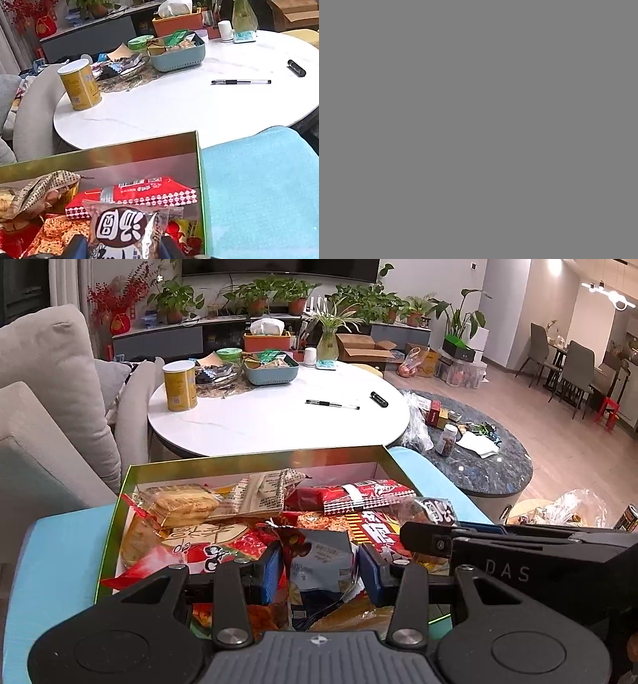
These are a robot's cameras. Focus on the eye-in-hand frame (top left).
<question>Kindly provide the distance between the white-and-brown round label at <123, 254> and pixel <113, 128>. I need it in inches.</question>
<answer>22.3 inches.</answer>
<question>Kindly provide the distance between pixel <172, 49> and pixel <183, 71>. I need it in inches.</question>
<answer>2.7 inches.</answer>
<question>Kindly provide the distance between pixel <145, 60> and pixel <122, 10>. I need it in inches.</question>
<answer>53.3 inches.</answer>
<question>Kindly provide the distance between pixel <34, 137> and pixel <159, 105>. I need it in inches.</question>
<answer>11.8 inches.</answer>
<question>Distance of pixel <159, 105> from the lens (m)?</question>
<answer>0.719 metres.</answer>
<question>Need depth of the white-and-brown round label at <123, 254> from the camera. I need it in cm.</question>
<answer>12.5 centimetres.</answer>
